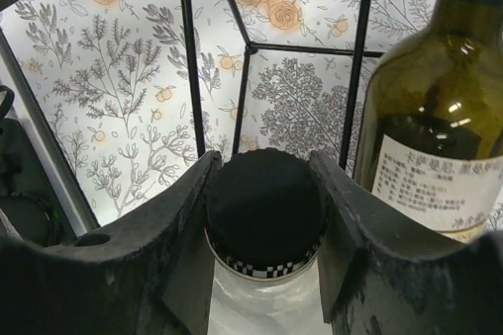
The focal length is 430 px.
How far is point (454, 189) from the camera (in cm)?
18.9
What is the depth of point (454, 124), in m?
0.180
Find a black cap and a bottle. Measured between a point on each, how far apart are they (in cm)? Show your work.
Black cap: pixel (265, 197), depth ~ 9.8 cm
Bottle: pixel (447, 106), depth ~ 18.1 cm
Difference in the image plane ~ 7.9 cm
Depth difference = 18.1 - 9.8 = 8.3 cm
Distance = sqrt(difference in the image plane**2 + depth difference**2) = sqrt(7.9**2 + 8.3**2) = 11.5 cm
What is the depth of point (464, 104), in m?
0.179
